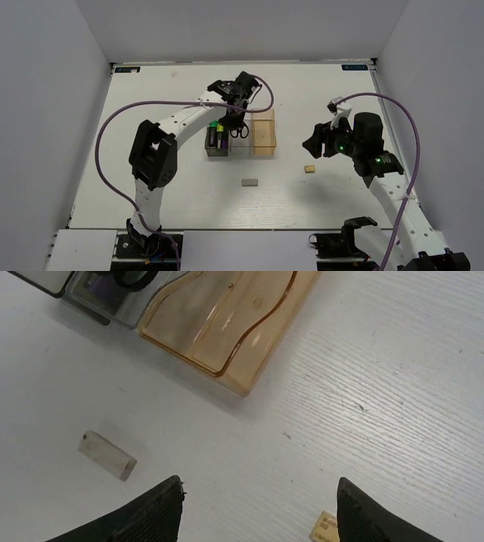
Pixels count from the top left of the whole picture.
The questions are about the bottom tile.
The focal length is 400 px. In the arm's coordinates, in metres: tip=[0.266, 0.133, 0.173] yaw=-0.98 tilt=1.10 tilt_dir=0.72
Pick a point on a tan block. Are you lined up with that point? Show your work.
Tan block: at (327, 532)
Spot straight below the gripper: (318, 505)
Gap right in the image: about 0.008 m
Gap up in the image: about -0.021 m
Image right, in the arm's axes = (cos(yaw), sin(yaw)) = (cos(-0.98), sin(-0.98)) = (0.557, -0.830)
Image up, in the arm's axes = (-sin(yaw), cos(yaw)) = (0.830, 0.557)
Move = gap right * image right + gap up * image up = 0.008 * (0.557, -0.830) + (-0.021) * (0.830, 0.557) = (-0.013, -0.018) m
New position = tip + move = (0.266, 0.133) + (-0.013, -0.018) = (0.253, 0.115) m
Length of the move = sqrt((-0.013)^2 + (-0.018)^2) = 0.022 m
Lined up (within 0.02 m)? 0.022 >= 0.02, so no
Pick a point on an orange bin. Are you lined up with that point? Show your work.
Orange bin: at (240, 296)
Spot straight below the gripper: (318, 505)
Gap right in the image: about -0.065 m
Gap up in the image: about 0.182 m
Image right, in the arm's axes = (cos(yaw), sin(yaw)) = (cos(-0.98), sin(-0.98)) = (0.557, -0.830)
Image up, in the arm's axes = (-sin(yaw), cos(yaw)) = (0.830, 0.557)
Move = gap right * image right + gap up * image up = -0.065 * (0.557, -0.830) + 0.182 * (0.830, 0.557) = (0.115, 0.155) m
New position = tip + move = (0.266, 0.133) + (0.115, 0.155) = (0.381, 0.288) m
Length of the move = sqrt(0.115^2 + 0.155^2) = 0.193 m
Lined up (within 0.02 m)? 0.193 >= 0.02, so no
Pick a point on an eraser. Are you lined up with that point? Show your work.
Eraser: at (106, 455)
Spot straight below the gripper: (318, 505)
Gap right in the image: about -0.182 m
Gap up in the image: about 0.043 m
Image right, in the arm's axes = (cos(yaw), sin(yaw)) = (cos(-0.98), sin(-0.98)) = (0.557, -0.830)
Image up, in the arm's axes = (-sin(yaw), cos(yaw)) = (0.830, 0.557)
Move = gap right * image right + gap up * image up = -0.182 * (0.557, -0.830) + 0.043 * (0.830, 0.557) = (-0.066, 0.175) m
New position = tip + move = (0.266, 0.133) + (-0.066, 0.175) = (0.200, 0.308) m
Length of the move = sqrt((-0.066)^2 + 0.175^2) = 0.187 m
Lined up (within 0.02 m)? 0.187 >= 0.02, so no
